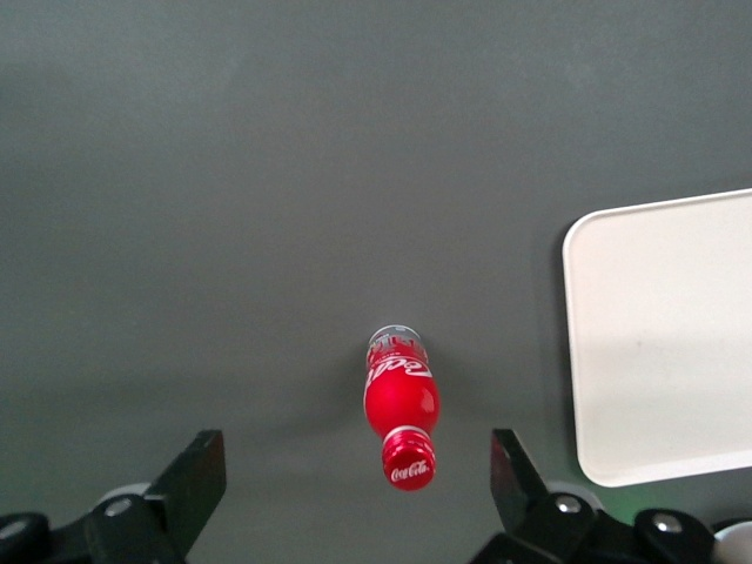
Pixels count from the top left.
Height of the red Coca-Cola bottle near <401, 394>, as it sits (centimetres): 18.6
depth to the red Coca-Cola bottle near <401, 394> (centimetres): 26.8
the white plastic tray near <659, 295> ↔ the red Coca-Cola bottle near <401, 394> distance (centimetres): 28.4
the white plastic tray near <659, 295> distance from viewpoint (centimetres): 40.8
